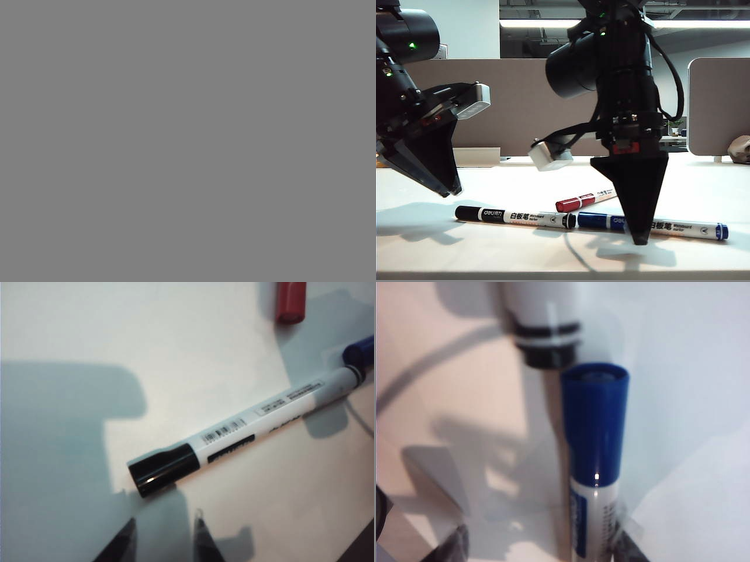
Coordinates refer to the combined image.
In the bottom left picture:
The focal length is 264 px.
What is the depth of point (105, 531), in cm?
12.7
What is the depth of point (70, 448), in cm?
12.4
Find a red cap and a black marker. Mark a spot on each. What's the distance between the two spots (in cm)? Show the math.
Red cap: pixel (291, 300), depth ≈ 14.3 cm
Black marker: pixel (240, 437), depth ≈ 13.3 cm
Offset in the image plane ≈ 7.8 cm
Depth offset = 14.3 - 13.3 = 1.0 cm
Distance = sqrt(offset in the image plane^2 + depth offset^2) = sqrt(7.8^2 + 1.0^2) = 7.9 cm
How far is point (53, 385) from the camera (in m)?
0.123
